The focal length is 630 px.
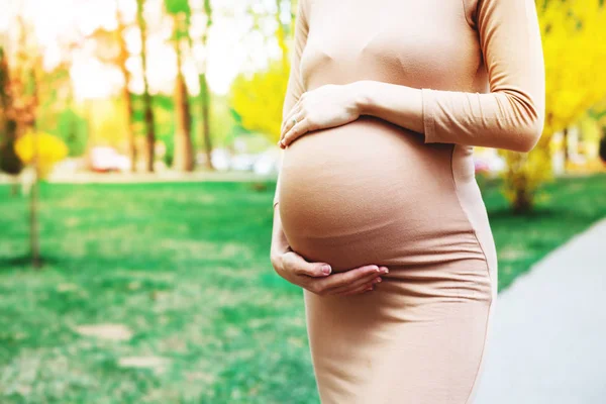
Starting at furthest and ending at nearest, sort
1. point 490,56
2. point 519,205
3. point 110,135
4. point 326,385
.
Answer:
point 110,135, point 519,205, point 326,385, point 490,56

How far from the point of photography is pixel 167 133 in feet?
152

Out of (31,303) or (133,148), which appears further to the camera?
(133,148)

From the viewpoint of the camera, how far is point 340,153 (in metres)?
1.49

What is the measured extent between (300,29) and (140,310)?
4.58 m

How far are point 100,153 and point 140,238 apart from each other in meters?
34.1

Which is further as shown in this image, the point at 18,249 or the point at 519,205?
the point at 519,205

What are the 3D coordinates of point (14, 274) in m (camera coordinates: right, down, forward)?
(-3.46, 0.87, 7.55)

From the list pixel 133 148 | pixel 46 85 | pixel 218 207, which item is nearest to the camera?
pixel 46 85

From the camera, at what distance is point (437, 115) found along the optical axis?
4.48 ft

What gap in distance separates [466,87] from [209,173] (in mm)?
32564

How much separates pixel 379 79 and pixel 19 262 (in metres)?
7.82

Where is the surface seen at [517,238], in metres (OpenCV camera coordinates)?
(3.20, 0.55, 9.36)

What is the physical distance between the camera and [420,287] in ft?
4.76

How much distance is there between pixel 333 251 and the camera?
1.52 meters

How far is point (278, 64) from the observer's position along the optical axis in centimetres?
1250

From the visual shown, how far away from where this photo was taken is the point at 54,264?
26.8 feet

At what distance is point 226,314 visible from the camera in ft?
18.8

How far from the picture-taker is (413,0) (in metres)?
1.46

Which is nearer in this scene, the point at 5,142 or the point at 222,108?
the point at 5,142

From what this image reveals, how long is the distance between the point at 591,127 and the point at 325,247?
42.5m

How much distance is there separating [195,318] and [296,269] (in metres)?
4.26

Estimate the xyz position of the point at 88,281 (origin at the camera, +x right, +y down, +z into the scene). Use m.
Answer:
(-2.45, 0.91, 7.18)
